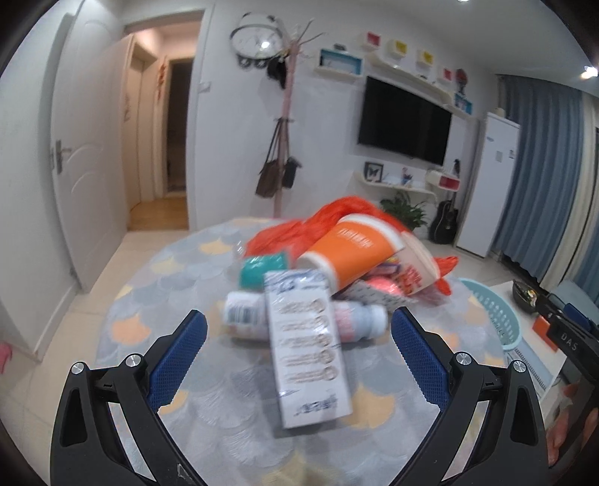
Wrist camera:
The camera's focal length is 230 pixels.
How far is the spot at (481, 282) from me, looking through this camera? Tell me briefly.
It's about 178cm away.

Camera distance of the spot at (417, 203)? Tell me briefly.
Its depth is about 225cm.

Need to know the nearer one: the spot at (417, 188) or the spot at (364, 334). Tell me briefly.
The spot at (364, 334) is in front.

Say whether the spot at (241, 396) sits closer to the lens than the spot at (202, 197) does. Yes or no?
Yes

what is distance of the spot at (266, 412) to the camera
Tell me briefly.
Looks like 17cm.

